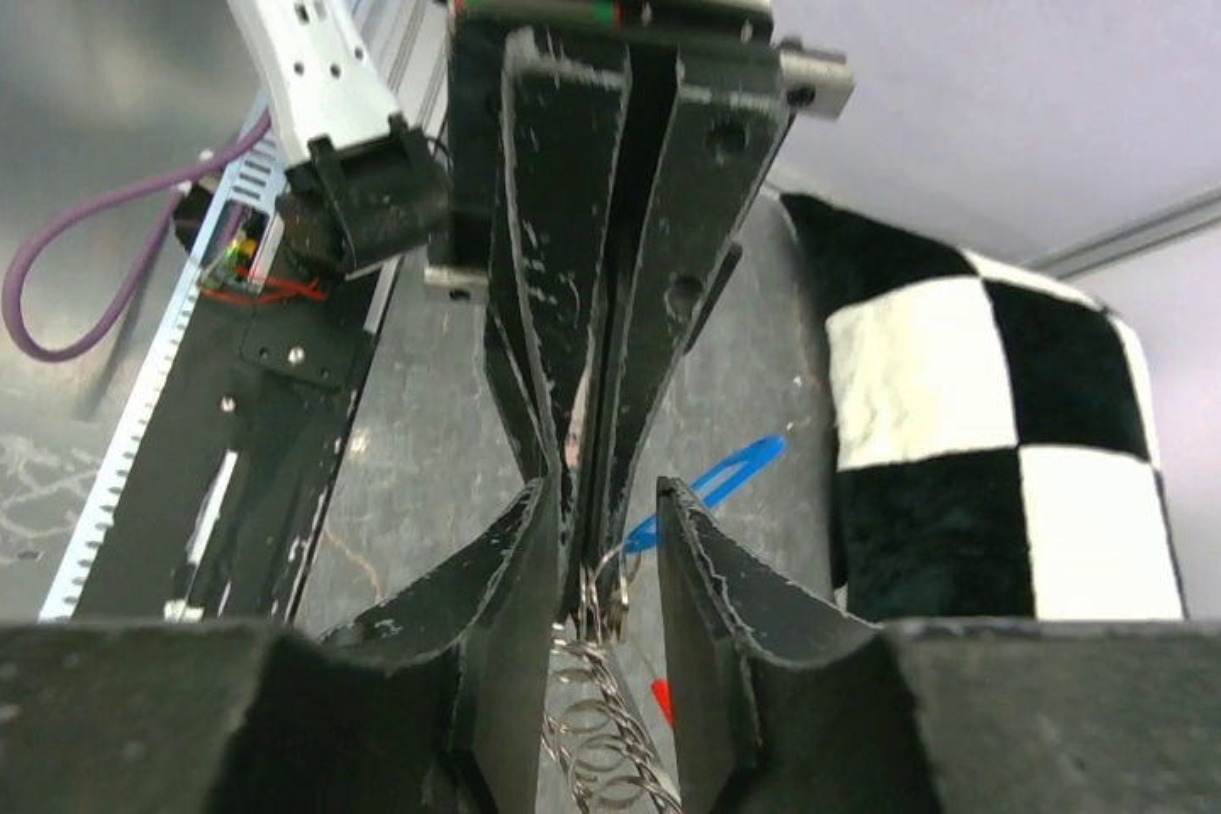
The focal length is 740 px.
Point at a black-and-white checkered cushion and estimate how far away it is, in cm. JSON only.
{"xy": [999, 475], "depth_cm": 57.3}
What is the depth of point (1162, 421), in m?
0.735
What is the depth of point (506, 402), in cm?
19.6
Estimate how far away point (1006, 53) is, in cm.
62.8
